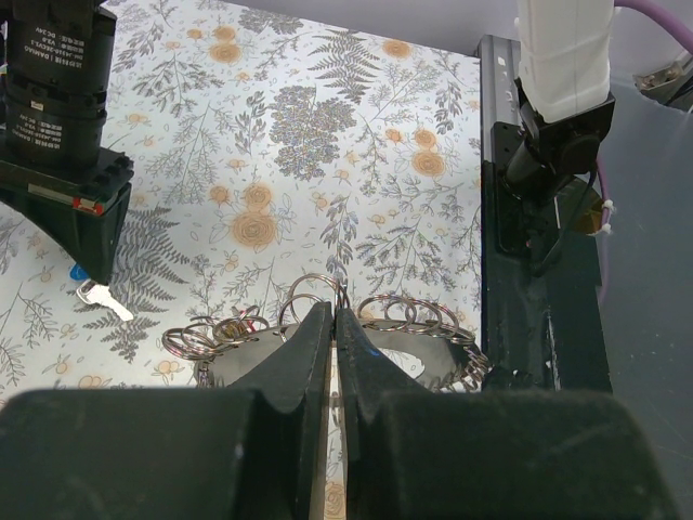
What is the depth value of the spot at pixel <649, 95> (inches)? 25 inches
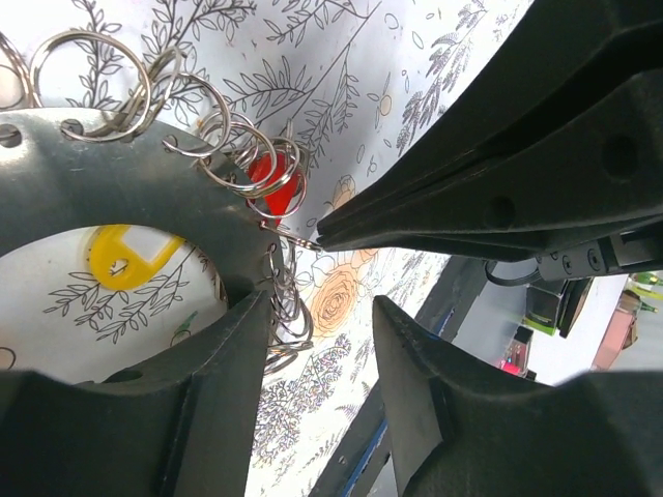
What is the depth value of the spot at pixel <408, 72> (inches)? 7 inches
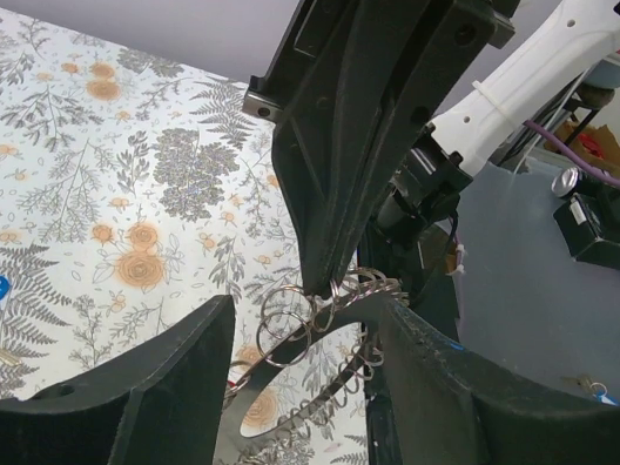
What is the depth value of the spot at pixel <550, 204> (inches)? 31 inches
